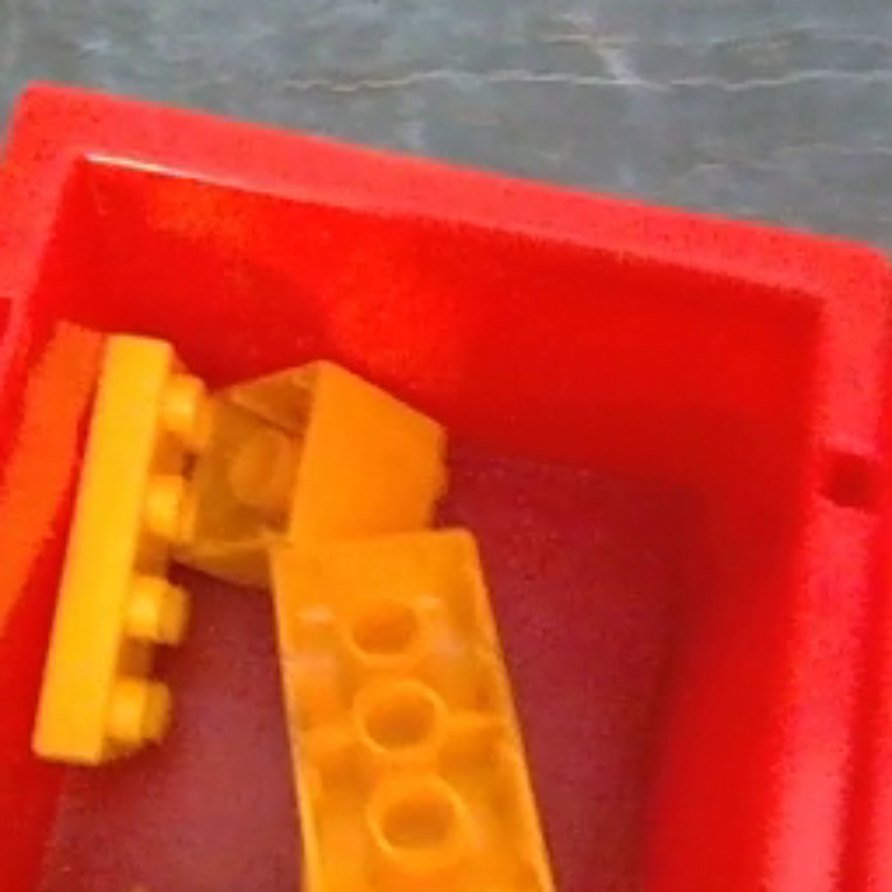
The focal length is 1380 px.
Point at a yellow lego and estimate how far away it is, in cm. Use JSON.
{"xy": [120, 610], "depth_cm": 20.3}
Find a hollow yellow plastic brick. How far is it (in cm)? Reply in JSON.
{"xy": [320, 456], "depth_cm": 21.7}
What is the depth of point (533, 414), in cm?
23.3
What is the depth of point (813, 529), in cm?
17.4
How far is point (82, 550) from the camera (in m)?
0.204
